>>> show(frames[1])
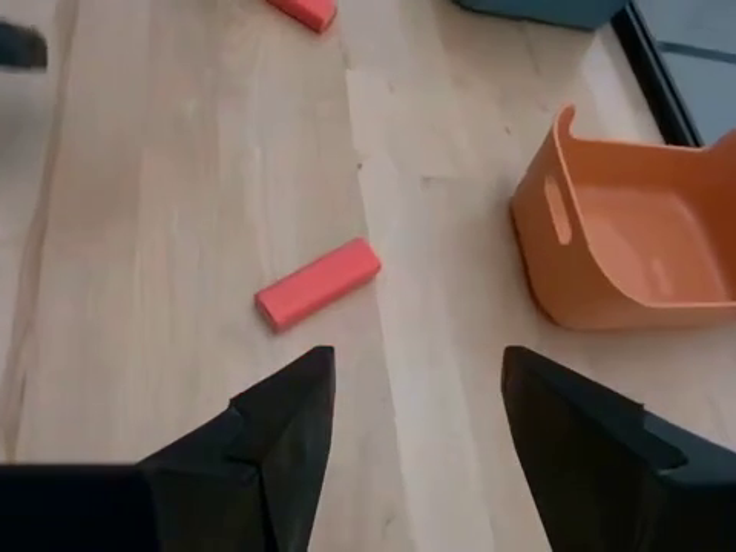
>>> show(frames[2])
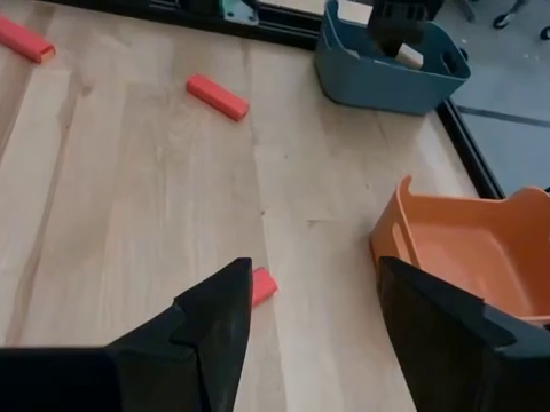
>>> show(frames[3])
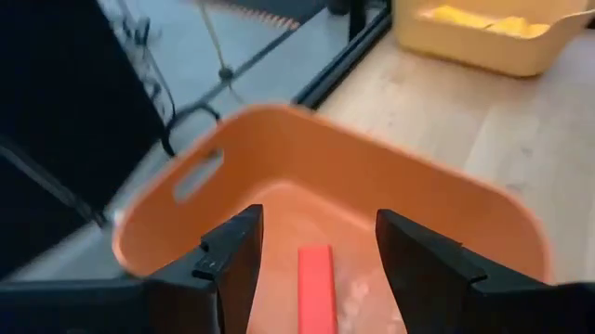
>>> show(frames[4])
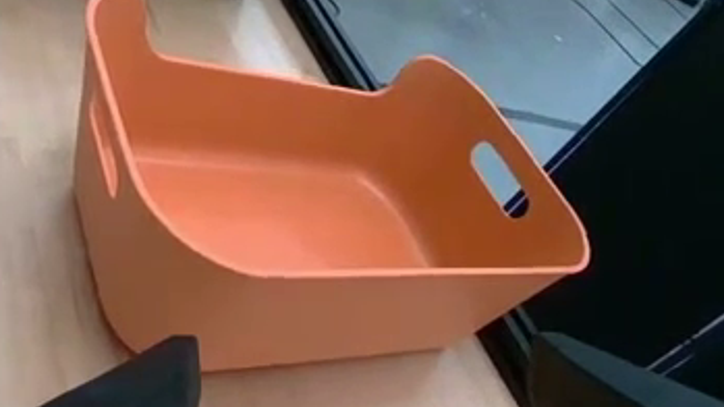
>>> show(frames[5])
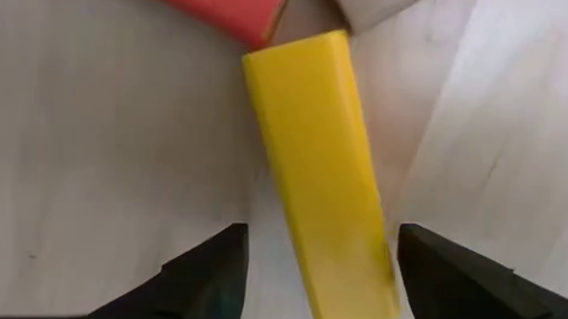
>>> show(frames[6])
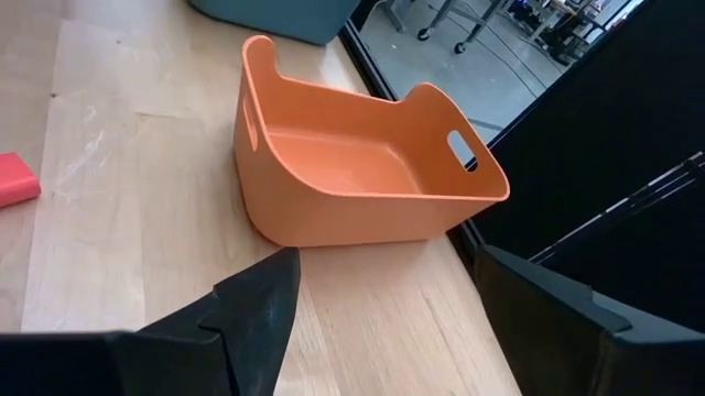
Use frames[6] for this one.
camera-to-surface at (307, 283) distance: 236 mm
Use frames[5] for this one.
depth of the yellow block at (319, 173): 89 mm
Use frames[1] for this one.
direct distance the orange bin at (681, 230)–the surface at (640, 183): 56 mm
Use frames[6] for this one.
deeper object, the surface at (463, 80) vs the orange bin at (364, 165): The surface at (463, 80)
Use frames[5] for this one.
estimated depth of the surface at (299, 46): 83 mm
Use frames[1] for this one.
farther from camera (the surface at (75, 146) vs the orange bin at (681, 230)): The orange bin at (681, 230)
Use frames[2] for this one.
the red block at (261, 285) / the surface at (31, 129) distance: 265 mm
